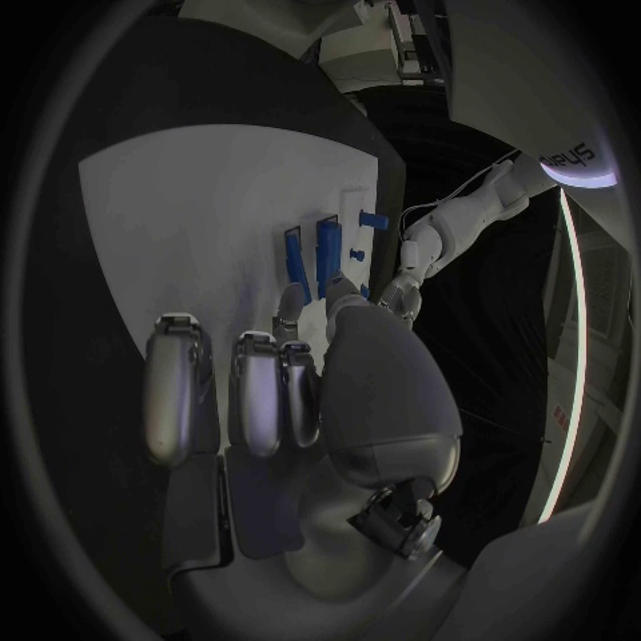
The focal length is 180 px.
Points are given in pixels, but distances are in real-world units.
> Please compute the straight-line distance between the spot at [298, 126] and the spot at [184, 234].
12.5 cm
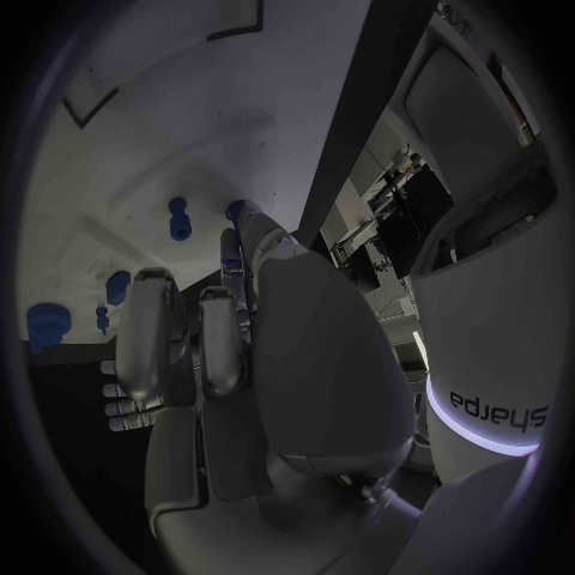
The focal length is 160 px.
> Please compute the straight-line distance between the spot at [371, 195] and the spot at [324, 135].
105.6 cm
